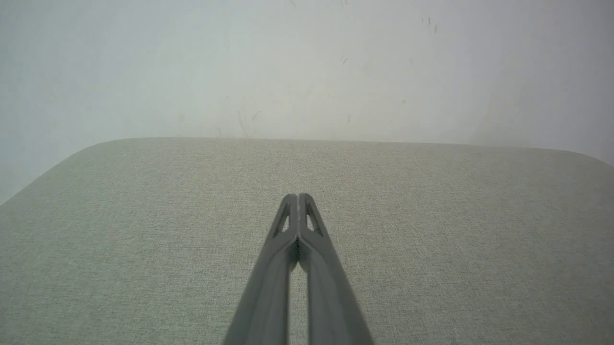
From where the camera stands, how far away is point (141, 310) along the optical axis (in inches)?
6.75

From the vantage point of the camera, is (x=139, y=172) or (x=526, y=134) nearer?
(x=139, y=172)

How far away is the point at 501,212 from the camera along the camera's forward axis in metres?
0.27

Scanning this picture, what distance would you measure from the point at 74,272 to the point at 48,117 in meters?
0.63

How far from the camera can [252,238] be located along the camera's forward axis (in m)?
0.23

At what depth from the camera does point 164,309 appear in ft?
0.57

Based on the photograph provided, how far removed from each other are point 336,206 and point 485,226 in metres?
0.16

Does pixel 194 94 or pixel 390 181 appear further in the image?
pixel 194 94

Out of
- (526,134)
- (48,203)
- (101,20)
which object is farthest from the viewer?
(526,134)

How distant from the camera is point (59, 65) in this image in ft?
1.61

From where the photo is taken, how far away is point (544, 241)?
0.777ft

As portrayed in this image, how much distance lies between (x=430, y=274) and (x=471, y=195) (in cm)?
15.1

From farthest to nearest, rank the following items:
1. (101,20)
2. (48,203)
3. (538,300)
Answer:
(101,20) > (48,203) > (538,300)

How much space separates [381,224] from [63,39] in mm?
720

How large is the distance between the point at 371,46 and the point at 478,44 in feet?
0.76

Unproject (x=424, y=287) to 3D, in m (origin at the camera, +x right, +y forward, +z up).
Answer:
(0.098, 0.195, -0.089)

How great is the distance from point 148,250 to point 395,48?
21.83 inches

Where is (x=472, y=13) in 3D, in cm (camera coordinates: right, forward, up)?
(33.3, 45.2, 34.1)

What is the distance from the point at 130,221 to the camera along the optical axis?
0.24m

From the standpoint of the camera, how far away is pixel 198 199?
0.895ft

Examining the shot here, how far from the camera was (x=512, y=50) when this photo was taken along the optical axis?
0.49m

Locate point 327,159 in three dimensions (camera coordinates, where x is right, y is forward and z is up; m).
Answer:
(0.032, 0.370, 0.037)

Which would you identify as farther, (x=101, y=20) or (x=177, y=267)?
(x=101, y=20)
